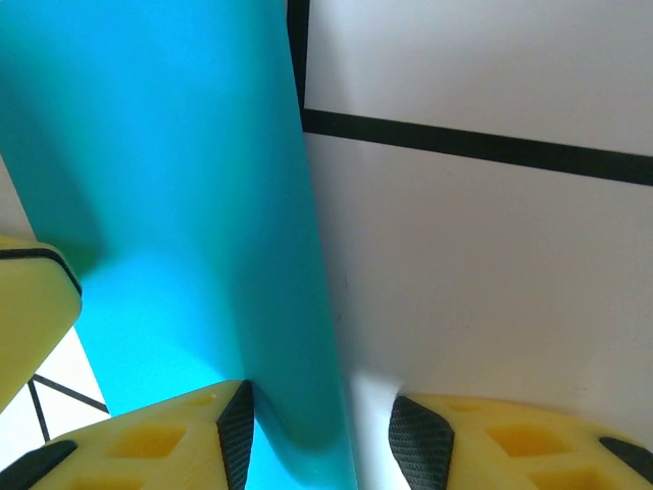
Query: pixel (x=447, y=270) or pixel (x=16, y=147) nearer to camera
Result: pixel (x=447, y=270)
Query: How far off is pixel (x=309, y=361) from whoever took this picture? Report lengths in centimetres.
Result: 7.7 cm
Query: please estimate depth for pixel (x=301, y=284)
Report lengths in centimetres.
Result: 7.1 cm
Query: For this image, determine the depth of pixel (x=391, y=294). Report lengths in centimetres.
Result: 7.0 cm
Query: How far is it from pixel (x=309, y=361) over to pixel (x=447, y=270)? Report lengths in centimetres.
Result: 3.2 cm
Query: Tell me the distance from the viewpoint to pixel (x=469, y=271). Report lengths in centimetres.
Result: 6.4 cm
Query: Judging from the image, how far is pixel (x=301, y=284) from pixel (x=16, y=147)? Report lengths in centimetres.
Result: 7.4 cm
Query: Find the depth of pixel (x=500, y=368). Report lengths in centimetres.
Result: 6.8 cm
